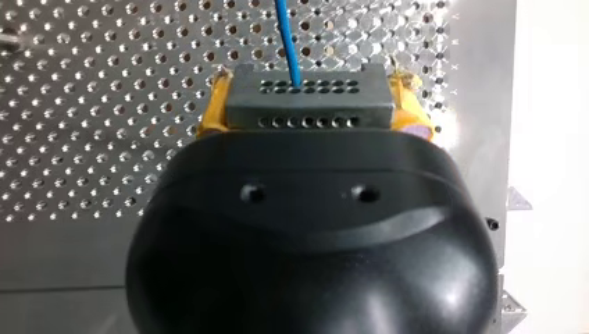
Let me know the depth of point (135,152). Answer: around 36.4 cm
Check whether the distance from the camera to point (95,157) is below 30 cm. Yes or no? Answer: no
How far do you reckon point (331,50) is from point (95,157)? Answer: around 22.4 cm
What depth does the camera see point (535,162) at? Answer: around 38.1 cm
